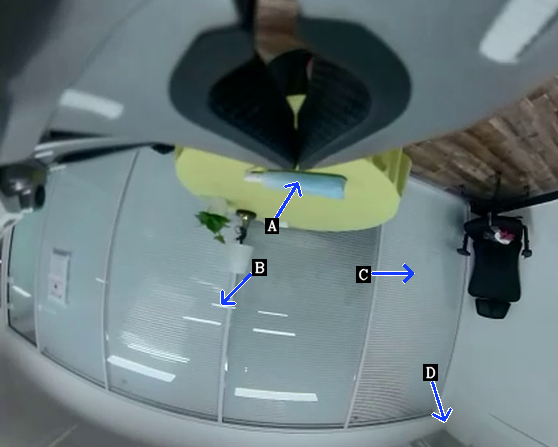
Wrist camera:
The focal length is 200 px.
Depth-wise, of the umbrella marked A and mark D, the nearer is the umbrella marked A.
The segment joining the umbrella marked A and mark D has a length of 2.84 m.
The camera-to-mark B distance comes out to 1.32 m.
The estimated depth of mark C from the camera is 1.42 m.
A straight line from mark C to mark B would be 1.57 m long.
